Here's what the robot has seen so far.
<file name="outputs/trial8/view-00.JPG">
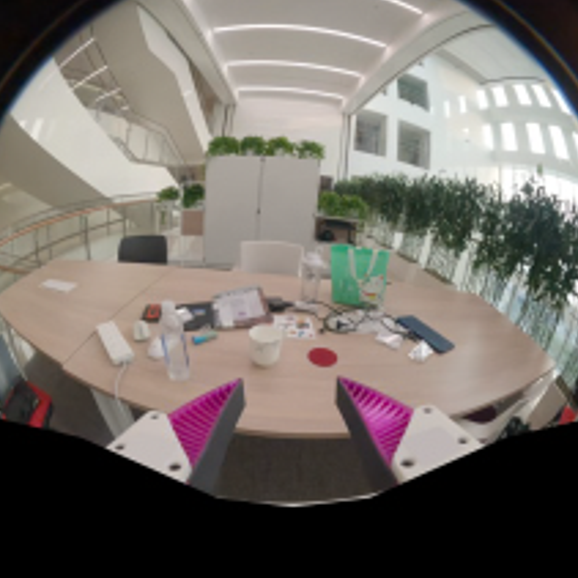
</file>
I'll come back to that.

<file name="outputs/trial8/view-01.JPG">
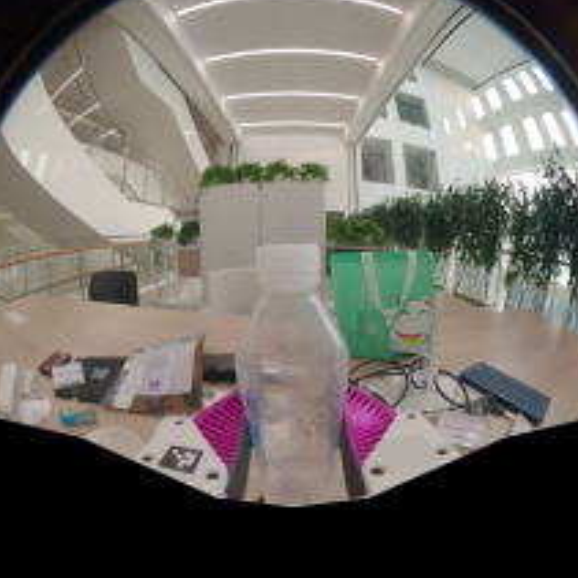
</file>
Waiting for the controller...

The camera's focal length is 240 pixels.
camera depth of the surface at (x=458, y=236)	101.1 inches
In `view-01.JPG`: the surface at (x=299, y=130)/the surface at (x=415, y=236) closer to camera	The surface at (x=415, y=236)
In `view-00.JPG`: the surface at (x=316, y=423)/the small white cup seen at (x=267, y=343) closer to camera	The surface at (x=316, y=423)
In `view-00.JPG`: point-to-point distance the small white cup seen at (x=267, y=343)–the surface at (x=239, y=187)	116.0 inches
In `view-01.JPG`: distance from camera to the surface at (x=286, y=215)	110.1 inches
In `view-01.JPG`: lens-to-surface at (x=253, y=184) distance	107.8 inches
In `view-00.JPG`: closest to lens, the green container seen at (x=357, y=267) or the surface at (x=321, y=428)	The surface at (x=321, y=428)
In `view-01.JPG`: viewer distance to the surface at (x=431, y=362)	17.1 inches
